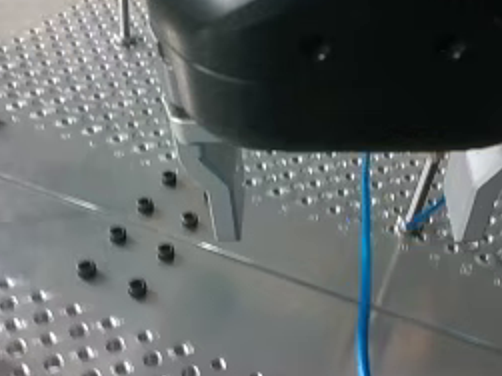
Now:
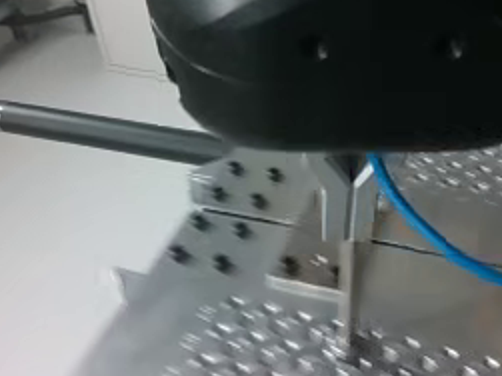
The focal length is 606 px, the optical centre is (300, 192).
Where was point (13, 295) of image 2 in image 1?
out of view
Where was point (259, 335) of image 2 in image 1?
out of view
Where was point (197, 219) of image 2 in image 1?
out of view
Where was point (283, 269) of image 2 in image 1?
out of view
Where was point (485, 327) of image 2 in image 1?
out of view
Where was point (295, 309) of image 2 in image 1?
out of view
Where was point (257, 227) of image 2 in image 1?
out of view
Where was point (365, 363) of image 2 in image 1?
out of view
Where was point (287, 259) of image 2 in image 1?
out of view
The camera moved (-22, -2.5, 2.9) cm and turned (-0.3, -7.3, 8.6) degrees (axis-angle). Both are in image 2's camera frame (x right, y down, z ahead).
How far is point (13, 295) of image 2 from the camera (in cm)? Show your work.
Match in image 1: out of view, so can't triangulate
Estimated depth ~ 132.5 cm
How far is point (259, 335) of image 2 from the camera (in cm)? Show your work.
Match in image 1: out of view, so can't triangulate
Estimated depth ~ 32.9 cm
